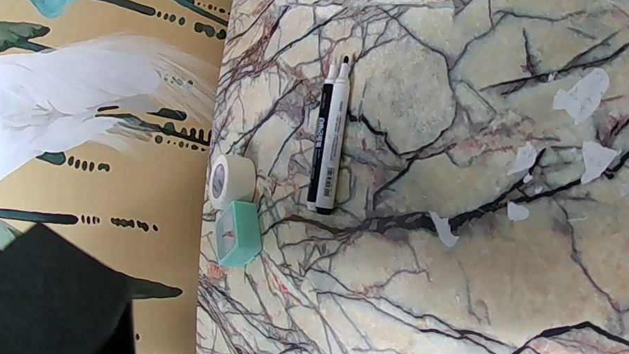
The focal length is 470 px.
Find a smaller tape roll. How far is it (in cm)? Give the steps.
Location: (232, 179)
Opposite edges: (231, 155), (231, 201)
Apparent size = 201 - 155 = 46 px
Actual size ≈ 5.4 cm
Depth = focal length · actual size / apparent size = 470 · 5.4 / 46 = 55.2 cm
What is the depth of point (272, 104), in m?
0.54
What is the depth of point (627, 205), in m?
0.20
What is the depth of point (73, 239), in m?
0.61
